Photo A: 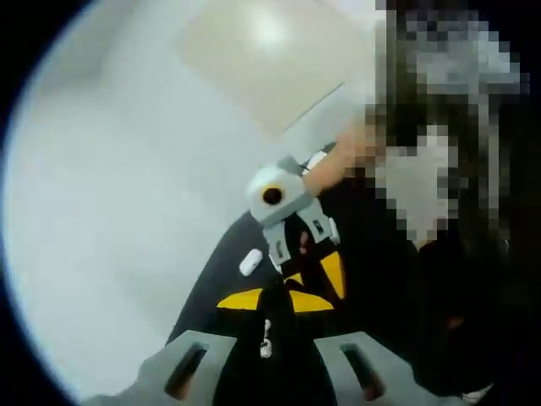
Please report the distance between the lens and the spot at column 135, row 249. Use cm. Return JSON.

{"result_cm": 49.8}

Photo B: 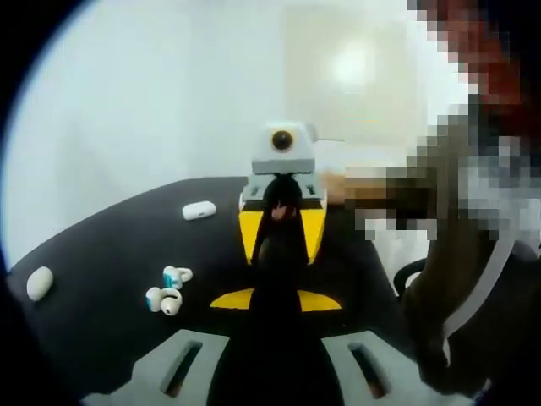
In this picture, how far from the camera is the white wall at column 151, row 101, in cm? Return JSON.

{"result_cm": 49.2}

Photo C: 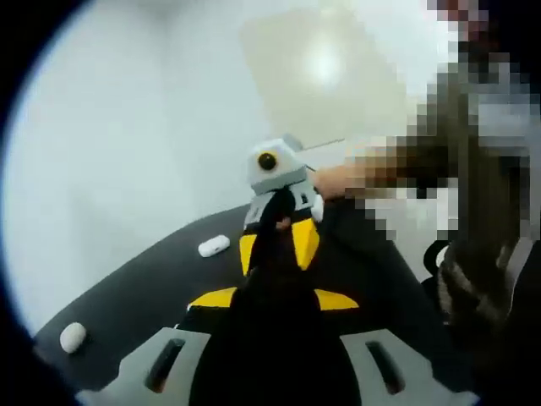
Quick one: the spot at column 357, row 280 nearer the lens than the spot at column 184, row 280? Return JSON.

{"result": true}

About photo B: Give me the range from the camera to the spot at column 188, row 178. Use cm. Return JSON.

{"result_cm": 79.0}

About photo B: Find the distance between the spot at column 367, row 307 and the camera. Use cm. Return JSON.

{"result_cm": 10.5}

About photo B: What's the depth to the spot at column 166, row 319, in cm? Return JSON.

{"result_cm": 9.2}

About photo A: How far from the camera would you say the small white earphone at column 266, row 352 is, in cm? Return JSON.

{"result_cm": 14.6}

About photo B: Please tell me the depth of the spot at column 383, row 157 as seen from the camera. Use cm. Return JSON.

{"result_cm": 62.3}

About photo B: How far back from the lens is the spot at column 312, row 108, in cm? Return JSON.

{"result_cm": 61.9}

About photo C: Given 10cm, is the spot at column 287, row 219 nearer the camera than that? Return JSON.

{"result": false}

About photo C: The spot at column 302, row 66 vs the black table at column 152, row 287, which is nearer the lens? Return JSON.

{"result": "black table at column 152, row 287"}

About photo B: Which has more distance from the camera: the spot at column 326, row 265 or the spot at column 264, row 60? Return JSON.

{"result": "spot at column 264, row 60"}

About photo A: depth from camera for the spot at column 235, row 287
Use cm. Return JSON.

{"result_cm": 34.4}

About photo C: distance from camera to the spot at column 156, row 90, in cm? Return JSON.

{"result_cm": 60.8}

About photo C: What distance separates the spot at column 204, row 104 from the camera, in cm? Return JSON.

{"result_cm": 67.7}

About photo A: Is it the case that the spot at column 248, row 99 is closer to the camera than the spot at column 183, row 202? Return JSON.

{"result": true}

